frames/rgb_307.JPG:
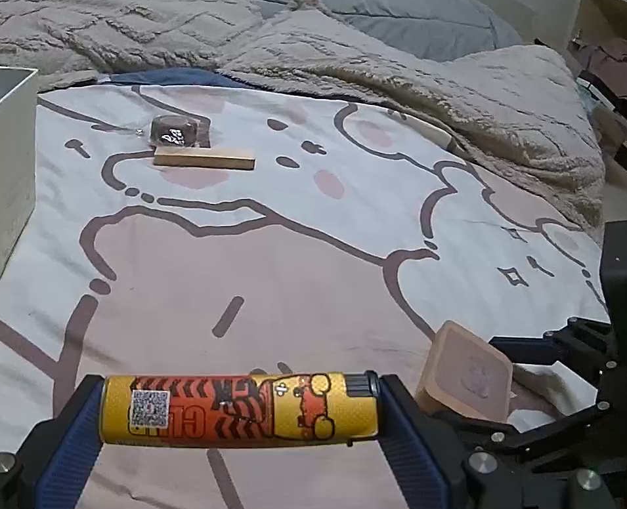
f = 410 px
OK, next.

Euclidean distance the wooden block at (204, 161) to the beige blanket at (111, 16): 37 cm
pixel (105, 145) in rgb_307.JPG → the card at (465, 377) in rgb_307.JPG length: 37 cm
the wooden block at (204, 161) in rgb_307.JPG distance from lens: 37 cm
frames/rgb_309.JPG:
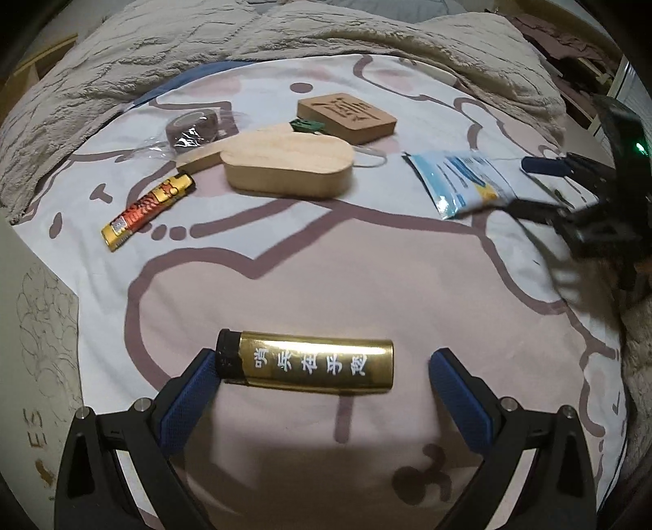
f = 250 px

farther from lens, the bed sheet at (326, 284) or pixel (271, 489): the bed sheet at (326, 284)
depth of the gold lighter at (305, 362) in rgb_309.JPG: 10 cm
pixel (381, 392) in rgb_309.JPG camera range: 11 cm
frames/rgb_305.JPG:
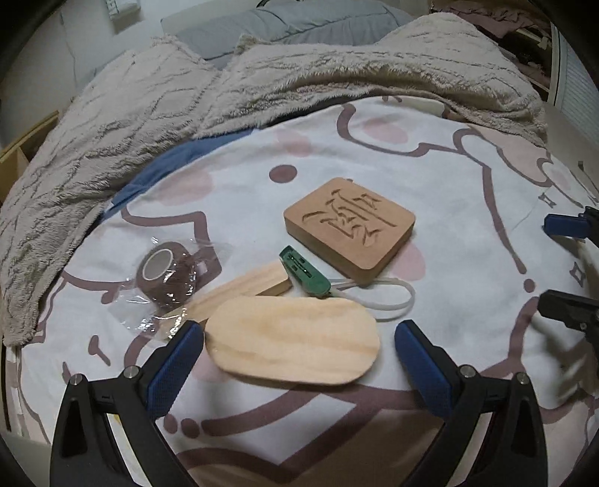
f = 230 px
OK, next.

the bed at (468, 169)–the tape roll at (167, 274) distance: 28 cm
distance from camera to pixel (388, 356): 11 cm
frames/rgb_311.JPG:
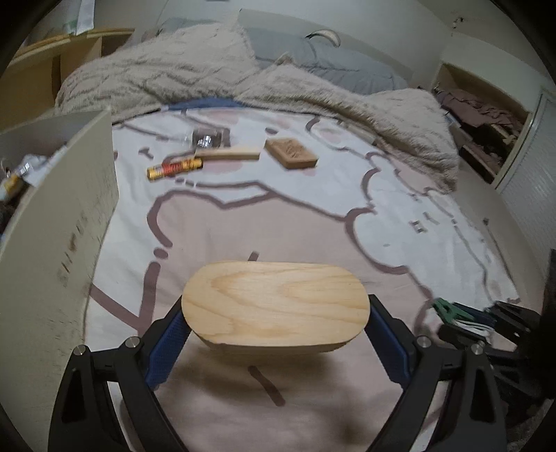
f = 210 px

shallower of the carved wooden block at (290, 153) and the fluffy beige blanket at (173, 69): the carved wooden block
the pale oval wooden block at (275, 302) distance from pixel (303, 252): 12 cm
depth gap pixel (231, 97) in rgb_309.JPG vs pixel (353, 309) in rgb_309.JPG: 8 cm
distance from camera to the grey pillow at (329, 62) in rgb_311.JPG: 63 cm
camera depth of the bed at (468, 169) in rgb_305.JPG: 18 cm
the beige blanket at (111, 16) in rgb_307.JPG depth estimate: 50 cm
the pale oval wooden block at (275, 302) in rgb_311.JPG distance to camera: 9 cm
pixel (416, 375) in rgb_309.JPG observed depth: 11 cm
